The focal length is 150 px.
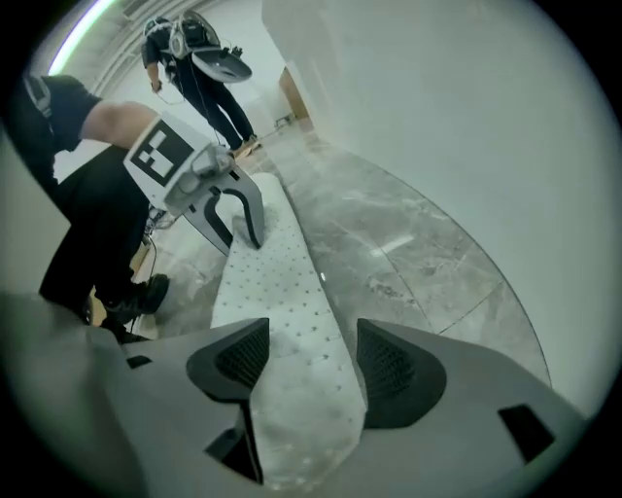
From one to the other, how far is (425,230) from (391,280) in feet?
0.294

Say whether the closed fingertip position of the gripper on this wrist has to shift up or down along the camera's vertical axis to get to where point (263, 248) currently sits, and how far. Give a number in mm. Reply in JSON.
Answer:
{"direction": "up", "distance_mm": 51}

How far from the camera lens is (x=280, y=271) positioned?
0.175m

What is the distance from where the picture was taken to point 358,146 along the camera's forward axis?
12.57 inches

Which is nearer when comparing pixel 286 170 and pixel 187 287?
pixel 187 287

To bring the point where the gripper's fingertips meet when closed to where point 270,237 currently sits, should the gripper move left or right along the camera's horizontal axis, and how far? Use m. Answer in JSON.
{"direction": "left", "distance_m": 0.049}

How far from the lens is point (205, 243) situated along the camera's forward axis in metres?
0.367

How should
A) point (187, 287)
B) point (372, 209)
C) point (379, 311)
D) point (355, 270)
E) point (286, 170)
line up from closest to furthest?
point (379, 311) < point (355, 270) < point (372, 209) < point (187, 287) < point (286, 170)

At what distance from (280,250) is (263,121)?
78.17 inches

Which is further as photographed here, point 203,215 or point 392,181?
point 392,181

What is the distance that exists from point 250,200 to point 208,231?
0.072 metres

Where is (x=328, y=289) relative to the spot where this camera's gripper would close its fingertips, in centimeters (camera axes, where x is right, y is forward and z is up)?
(3.3, 6.5, 0.3)

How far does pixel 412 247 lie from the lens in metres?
0.160

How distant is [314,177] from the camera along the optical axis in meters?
0.354

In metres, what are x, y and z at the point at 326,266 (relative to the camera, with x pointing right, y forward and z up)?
(0.024, 0.192, -0.026)

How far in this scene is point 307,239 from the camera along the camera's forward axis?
233mm

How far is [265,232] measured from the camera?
8.96 inches

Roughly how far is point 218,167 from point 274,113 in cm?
270.2

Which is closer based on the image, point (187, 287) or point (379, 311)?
point (379, 311)

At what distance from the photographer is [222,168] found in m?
0.148

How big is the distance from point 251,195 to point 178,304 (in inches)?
12.38

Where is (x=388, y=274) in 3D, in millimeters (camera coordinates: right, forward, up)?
(92, 154, -31)

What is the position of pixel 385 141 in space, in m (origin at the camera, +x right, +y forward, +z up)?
(0.143, 0.218, 0.196)

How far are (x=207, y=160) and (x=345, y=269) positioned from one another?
0.200 metres

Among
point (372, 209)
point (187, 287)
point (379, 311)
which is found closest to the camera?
point (379, 311)

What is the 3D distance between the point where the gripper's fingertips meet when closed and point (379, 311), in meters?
0.087

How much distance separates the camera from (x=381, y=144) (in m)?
0.233
